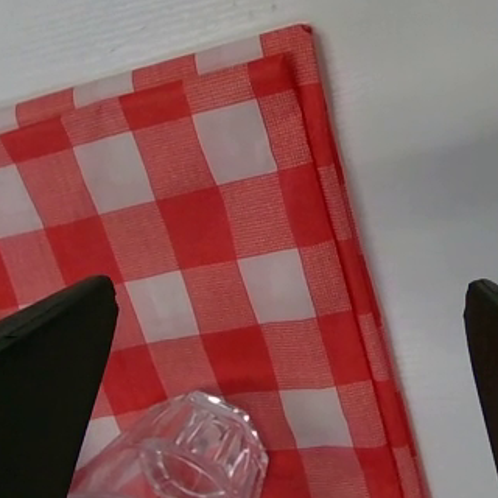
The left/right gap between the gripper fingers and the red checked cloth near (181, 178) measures 0.050 metres left.
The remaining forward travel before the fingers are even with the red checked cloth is 0.096 metres.
